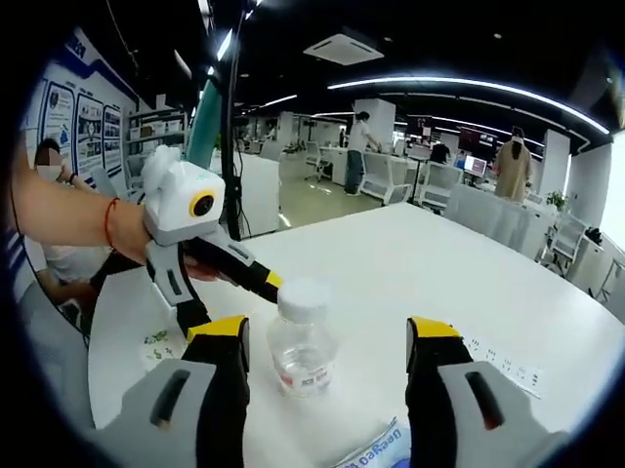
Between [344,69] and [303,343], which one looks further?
[344,69]

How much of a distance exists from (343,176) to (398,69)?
2.728 m

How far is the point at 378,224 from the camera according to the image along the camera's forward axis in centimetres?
67.2

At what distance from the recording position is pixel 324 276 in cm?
41.2

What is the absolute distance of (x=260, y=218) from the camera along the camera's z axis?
1994mm

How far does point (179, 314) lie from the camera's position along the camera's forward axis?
0.111 m

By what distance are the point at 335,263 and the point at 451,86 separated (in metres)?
5.282

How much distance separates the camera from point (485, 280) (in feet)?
1.304

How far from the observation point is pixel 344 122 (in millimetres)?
5007

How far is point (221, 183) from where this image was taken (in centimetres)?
15.9

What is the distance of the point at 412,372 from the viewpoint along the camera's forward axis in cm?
6.7

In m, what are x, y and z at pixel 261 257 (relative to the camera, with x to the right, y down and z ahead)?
(-0.143, 0.069, 0.453)

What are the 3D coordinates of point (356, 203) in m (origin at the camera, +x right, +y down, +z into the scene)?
(0.546, -0.399, 3.334)

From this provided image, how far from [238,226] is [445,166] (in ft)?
7.800

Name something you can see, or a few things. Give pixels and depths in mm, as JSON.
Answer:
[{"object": "bottle", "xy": [301, 346], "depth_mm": 126}]

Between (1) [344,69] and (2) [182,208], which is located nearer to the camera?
(2) [182,208]

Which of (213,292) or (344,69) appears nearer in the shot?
(213,292)

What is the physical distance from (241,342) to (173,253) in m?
0.113
